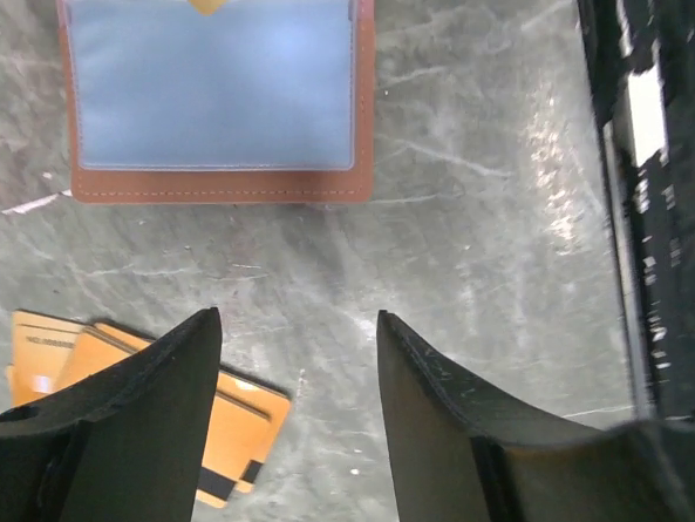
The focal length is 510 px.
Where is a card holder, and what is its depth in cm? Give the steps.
Pixel: (222, 114)
Edge pixels: (68, 90), (373, 90)
Span in the image = 373 − 68 = 305 px
Physical span ≈ 10.8 cm
Depth = focal length × physical span ÷ span in the image = 510 × 10.8 ÷ 305 = 18.1 cm
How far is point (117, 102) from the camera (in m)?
0.179
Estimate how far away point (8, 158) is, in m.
0.190
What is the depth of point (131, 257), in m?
0.199
